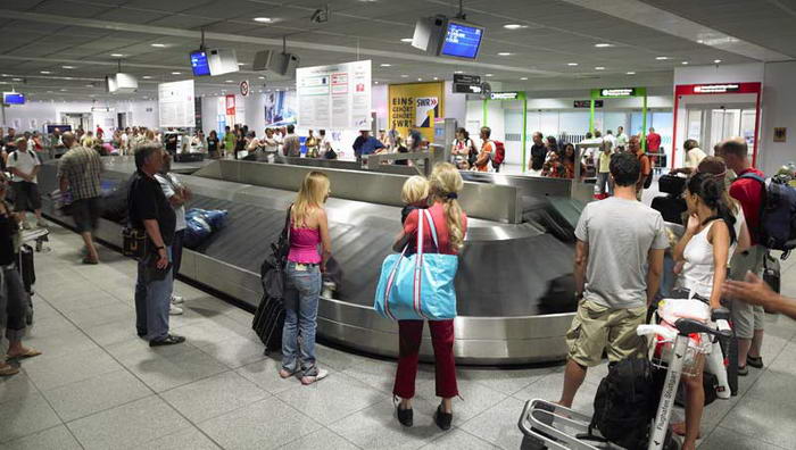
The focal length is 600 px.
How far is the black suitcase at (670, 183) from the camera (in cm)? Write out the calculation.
Edges: (658, 183), (685, 183)
Physical span: about 35.2 cm
Span in the image = 685 - 658 = 27 px
Depth = focal length * physical span / span in the image = 600 * 35.2 / 27 = 782.2 cm
